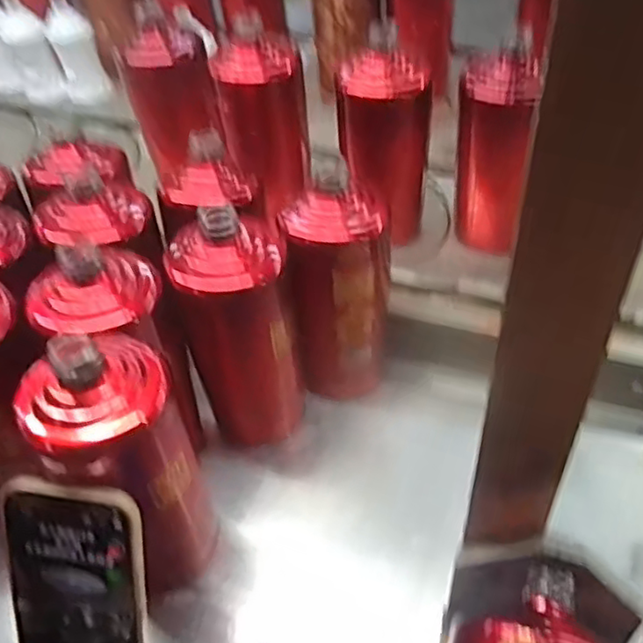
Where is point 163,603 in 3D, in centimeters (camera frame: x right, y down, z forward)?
(-10.6, 19.1, 43.1)

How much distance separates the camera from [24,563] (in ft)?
1.156

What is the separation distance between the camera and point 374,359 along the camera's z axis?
0.523 metres

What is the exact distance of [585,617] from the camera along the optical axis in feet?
1.071

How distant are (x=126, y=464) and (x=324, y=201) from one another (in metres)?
0.221

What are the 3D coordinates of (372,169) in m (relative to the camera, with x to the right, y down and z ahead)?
(0.046, -0.135, 0.576)

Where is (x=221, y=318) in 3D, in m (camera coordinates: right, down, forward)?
(-0.069, -0.002, 0.452)

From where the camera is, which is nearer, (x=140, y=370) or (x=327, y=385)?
(x=140, y=370)

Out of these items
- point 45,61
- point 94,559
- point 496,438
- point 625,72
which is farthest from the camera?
point 45,61

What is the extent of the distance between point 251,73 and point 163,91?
10.5 centimetres

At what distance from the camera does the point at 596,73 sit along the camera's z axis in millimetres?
168

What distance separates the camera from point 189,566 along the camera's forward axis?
436 mm

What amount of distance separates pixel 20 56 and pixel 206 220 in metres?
0.580

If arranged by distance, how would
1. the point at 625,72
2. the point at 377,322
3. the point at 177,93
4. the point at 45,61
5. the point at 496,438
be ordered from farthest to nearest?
the point at 45,61, the point at 177,93, the point at 377,322, the point at 496,438, the point at 625,72

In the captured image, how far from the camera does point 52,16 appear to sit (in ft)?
2.588

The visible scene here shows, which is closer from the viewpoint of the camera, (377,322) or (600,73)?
(600,73)

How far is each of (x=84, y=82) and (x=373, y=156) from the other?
47.5 cm

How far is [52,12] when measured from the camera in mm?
785

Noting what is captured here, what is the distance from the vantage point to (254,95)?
0.572 m

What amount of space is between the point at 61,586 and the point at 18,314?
0.547ft

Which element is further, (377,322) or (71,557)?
(377,322)

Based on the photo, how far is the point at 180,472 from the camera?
382 millimetres

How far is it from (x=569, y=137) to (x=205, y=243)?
0.283 metres
